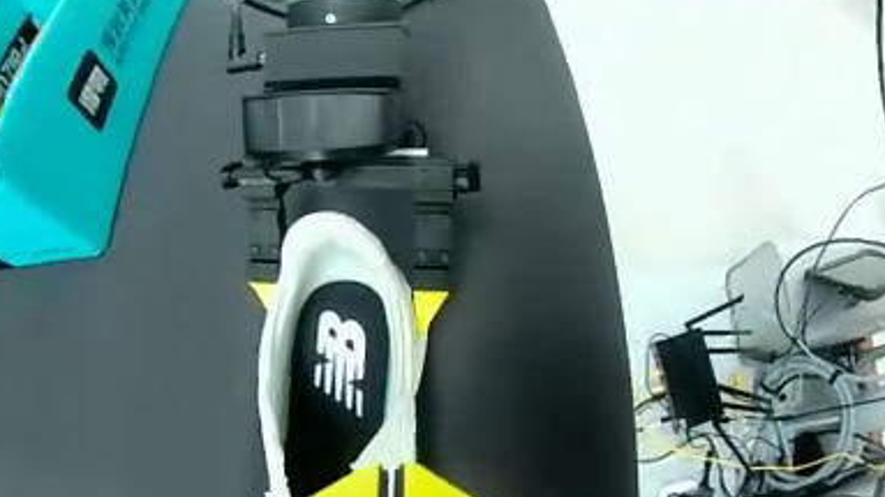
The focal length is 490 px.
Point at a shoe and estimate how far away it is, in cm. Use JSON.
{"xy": [340, 354], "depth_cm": 28.0}
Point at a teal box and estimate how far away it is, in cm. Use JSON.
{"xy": [54, 47], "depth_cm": 28.0}
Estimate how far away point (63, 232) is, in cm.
32.3
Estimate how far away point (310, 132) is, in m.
0.186
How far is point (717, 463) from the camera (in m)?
0.805
